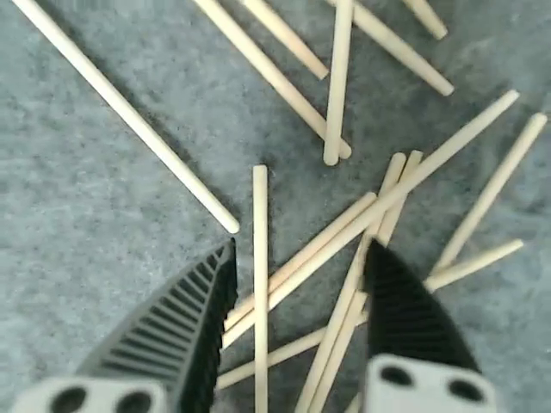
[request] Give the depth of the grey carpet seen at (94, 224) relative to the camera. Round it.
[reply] Approx. 16cm
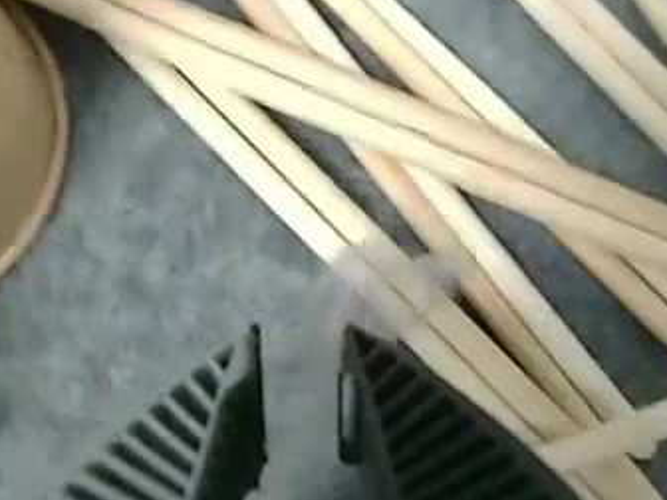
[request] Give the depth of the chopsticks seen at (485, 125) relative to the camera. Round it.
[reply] Approx. 17cm
